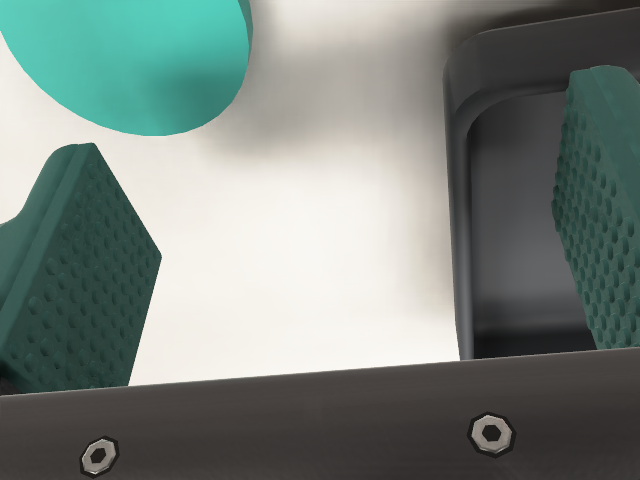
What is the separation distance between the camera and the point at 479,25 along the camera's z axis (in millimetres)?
136

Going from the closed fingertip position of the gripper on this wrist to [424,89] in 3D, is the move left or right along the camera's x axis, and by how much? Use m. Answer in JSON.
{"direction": "right", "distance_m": 0.023}

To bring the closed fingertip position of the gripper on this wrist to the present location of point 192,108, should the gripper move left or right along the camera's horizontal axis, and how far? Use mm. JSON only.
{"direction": "left", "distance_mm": 34}

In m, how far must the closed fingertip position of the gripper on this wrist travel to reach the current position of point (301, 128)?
0.034

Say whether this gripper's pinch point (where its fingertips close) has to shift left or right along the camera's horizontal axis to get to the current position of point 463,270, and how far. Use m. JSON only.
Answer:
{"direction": "right", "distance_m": 0.034}

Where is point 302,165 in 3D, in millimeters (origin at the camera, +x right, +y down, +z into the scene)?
(-5, -21, 169)

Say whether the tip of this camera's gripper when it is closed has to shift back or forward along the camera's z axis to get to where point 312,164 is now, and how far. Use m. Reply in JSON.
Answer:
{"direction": "forward", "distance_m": 0.038}

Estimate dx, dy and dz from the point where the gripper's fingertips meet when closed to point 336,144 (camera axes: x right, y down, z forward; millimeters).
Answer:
(2, -13, 33)

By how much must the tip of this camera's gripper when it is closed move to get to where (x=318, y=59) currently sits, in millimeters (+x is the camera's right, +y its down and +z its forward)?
(-3, -30, 13)

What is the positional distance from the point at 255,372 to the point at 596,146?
0.629ft

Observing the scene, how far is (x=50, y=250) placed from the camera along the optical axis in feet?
0.346

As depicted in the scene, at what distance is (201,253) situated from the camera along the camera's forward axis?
201 mm

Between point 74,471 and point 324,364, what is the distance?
0.189 metres

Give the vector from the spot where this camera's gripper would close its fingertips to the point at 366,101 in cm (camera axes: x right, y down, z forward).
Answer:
(0.9, -2.2, 2.2)

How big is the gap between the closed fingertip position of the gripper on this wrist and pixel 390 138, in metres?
0.037

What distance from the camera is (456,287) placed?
6.64 inches

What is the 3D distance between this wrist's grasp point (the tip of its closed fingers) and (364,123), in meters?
0.033

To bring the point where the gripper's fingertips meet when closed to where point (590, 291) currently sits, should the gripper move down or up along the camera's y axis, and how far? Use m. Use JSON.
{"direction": "down", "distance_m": 0.023}

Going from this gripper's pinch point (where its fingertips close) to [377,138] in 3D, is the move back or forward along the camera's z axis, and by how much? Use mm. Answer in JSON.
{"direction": "forward", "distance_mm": 30}
